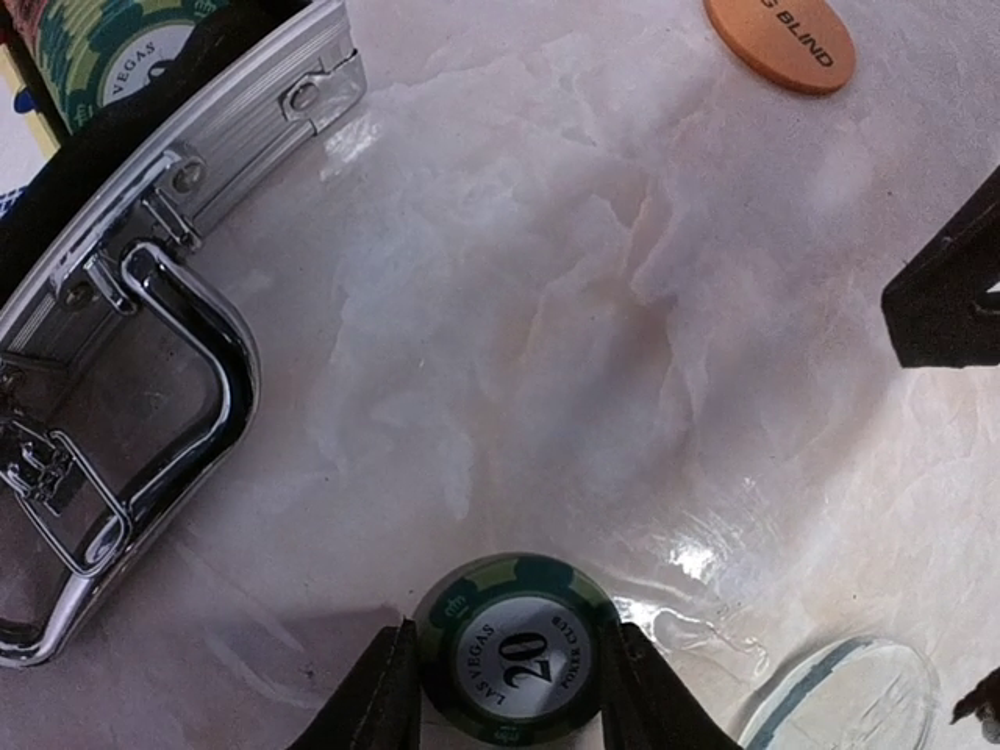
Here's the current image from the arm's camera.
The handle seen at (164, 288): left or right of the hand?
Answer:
left
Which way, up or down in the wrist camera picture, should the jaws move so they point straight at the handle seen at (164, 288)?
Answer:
up
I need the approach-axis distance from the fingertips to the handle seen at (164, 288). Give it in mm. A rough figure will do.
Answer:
around 14 mm
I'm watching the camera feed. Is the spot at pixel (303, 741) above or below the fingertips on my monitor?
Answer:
below
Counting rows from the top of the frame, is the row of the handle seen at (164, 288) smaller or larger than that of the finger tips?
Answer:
smaller
